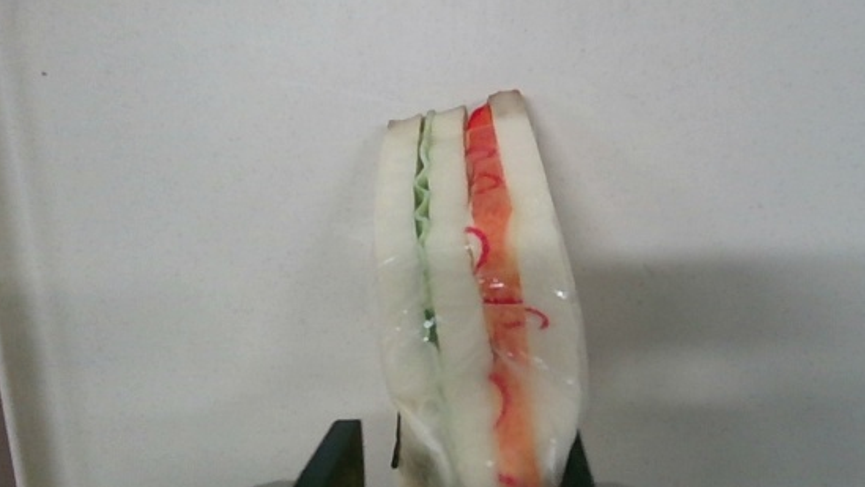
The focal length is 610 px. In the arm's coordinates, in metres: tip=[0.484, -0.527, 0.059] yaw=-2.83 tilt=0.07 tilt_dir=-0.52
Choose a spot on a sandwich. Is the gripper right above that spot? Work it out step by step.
Sandwich: pixel (476, 341)
Spot straight below the gripper: (458, 449)
Offset right in the picture ≈ 0.007 m
Offset up in the picture ≈ 0.035 m
Picture right, in the arm's axes = (cos(yaw), sin(yaw)) = (cos(-2.83), sin(-2.83)) = (-0.952, -0.307)
Picture up, in the arm's axes = (-sin(yaw), cos(yaw)) = (0.307, -0.952)
Move = offset right × picture right + offset up × picture up = 0.007 × (-0.952, -0.307) + 0.035 × (0.307, -0.952) = (0.004, -0.035) m
Target = tip + move = (0.484, -0.527) + (0.004, -0.035) = (0.488, -0.562) m
Distance to move = √(0.004² + (-0.035)²) = 0.035 m
Lined up (within 0.02 m)? 0.035 ≥ 0.02, so no
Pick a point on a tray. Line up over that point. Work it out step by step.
Tray: pixel (815, 183)
Spot straight below the gripper: (458, 449)
Offset right in the picture ≈ 0.116 m
Offset up in the picture ≈ 0.070 m
Picture right, in the arm's axes = (cos(yaw), sin(yaw)) = (cos(-2.83), sin(-2.83)) = (-0.952, -0.307)
Picture up, in the arm's axes = (-sin(yaw), cos(yaw)) = (0.307, -0.952)
Move = offset right × picture right + offset up × picture up = 0.116 × (-0.952, -0.307) + 0.070 × (0.307, -0.952) = (-0.089, -0.102) m
Target = tip + move = (0.484, -0.527) + (-0.089, -0.102) = (0.395, -0.629) m
Distance to move = √((-0.089)² + (-0.102)²) = 0.135 m
Lined up already (within 0.02 m)? 0.135 ≥ 0.02, so no
